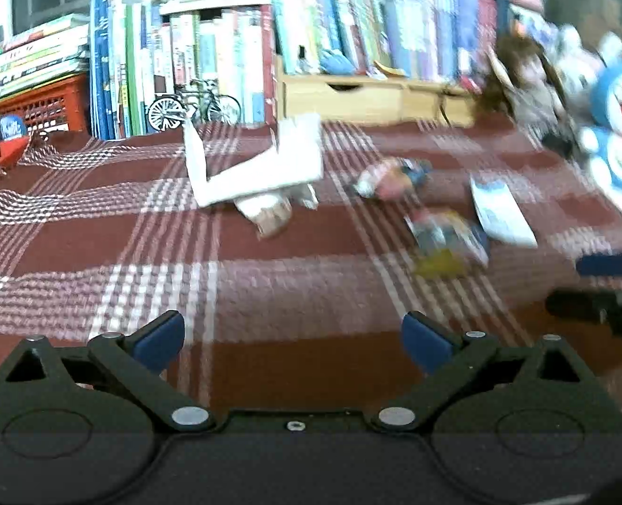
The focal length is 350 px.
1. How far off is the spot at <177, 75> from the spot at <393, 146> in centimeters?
41.5 centimetres
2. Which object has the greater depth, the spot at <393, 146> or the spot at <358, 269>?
The spot at <393, 146>
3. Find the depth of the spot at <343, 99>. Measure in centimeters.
61.9 centimetres
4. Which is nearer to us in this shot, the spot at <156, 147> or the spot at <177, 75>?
The spot at <156, 147>
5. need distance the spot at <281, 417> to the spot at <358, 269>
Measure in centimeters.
20.7 centimetres
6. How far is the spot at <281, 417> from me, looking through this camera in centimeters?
6.3 centimetres
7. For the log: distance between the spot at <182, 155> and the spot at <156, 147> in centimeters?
6.3 centimetres
